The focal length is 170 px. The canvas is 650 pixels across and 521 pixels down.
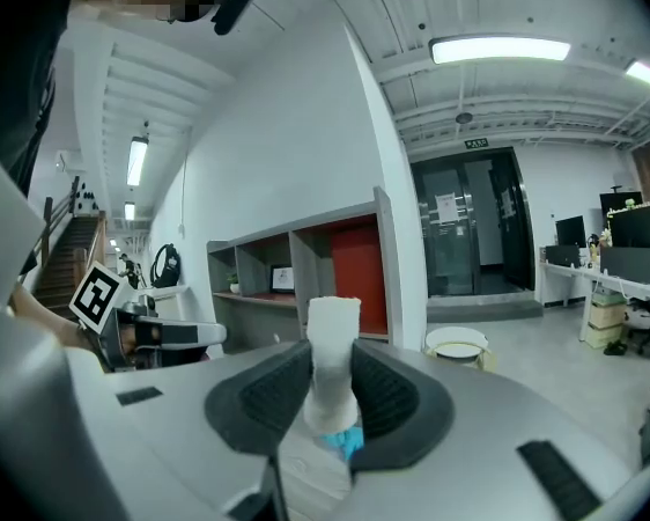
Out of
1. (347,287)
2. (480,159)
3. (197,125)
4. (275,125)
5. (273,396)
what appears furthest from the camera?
(480,159)

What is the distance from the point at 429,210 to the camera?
2640 mm

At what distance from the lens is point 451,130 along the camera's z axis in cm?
183.6

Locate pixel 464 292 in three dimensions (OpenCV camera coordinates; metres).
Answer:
(2.374, 0.564, 2.451)

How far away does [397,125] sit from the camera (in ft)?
5.687

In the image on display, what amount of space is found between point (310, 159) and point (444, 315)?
2962 mm

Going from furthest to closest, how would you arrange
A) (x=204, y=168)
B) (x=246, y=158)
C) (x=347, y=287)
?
(x=204, y=168) > (x=246, y=158) > (x=347, y=287)

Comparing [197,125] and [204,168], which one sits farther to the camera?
[197,125]

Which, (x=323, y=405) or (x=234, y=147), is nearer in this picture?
(x=323, y=405)

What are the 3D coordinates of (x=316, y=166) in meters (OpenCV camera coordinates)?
(-0.034, -0.342, 0.582)

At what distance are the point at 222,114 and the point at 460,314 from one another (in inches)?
149.85

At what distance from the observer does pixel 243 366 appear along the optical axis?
2.77 inches

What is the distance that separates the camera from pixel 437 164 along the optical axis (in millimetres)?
2470

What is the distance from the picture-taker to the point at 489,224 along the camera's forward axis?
7.377 feet

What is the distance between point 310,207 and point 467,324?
2788 millimetres

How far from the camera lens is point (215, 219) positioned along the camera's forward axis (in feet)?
3.370

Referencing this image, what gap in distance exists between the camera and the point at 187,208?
1.402 meters

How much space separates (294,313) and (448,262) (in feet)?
9.543

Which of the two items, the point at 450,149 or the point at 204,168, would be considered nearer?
the point at 204,168

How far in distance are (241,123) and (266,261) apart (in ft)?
2.949

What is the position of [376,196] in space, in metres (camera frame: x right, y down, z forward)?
(0.109, -0.137, 0.348)

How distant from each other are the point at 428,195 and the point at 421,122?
1.316m

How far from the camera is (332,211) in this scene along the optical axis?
1.761ft
